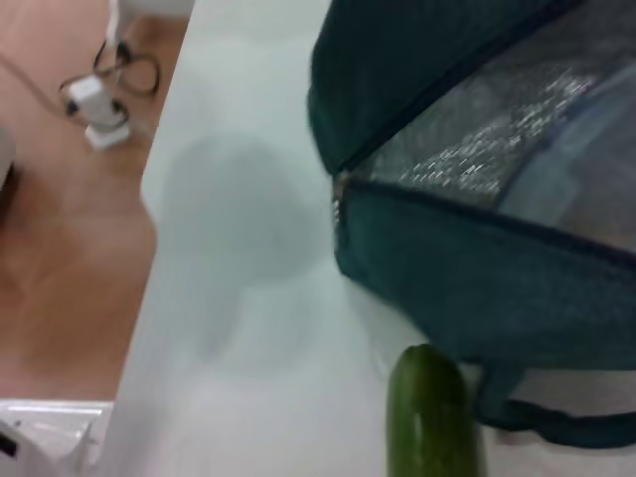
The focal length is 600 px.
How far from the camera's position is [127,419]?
0.343 metres

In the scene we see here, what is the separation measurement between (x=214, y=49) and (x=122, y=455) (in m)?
0.353

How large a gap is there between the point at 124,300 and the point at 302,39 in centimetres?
90.4

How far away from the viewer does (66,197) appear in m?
1.455

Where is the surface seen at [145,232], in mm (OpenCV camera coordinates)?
(-411, -19, 1385)

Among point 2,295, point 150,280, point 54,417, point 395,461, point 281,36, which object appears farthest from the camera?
point 2,295

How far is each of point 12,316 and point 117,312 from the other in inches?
8.77

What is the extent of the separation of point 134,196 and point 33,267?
0.272 meters

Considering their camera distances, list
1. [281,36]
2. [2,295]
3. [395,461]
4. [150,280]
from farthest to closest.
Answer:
[2,295] > [281,36] > [150,280] > [395,461]

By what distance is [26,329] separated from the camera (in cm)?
126.2

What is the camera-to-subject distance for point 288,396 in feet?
1.142

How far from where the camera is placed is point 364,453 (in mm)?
328

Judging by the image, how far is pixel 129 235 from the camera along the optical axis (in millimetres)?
1384

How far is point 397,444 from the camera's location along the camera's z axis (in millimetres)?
317

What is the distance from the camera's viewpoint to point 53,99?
1.644 metres

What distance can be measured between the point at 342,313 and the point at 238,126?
0.615 ft

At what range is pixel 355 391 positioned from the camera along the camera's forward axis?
1.145 feet

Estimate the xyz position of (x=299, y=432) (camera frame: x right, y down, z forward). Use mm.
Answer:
(-14, 107, 336)

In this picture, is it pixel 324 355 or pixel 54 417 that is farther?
pixel 54 417

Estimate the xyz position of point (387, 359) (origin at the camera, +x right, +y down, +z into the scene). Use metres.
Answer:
(0.037, 0.071, 0.360)

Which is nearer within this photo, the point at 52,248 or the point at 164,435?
the point at 164,435

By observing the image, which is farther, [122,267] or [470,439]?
[122,267]

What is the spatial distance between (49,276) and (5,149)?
0.387 meters
